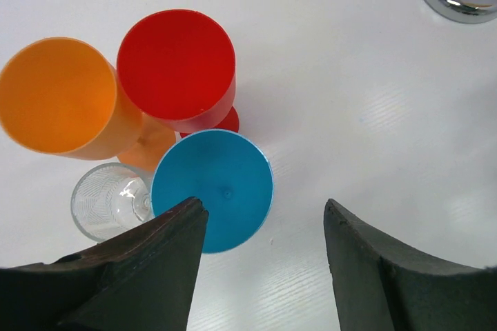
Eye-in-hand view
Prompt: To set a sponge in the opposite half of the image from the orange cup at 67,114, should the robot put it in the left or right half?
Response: right

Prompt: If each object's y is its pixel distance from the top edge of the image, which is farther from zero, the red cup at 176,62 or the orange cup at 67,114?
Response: the orange cup

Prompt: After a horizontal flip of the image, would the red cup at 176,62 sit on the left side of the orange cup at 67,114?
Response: yes

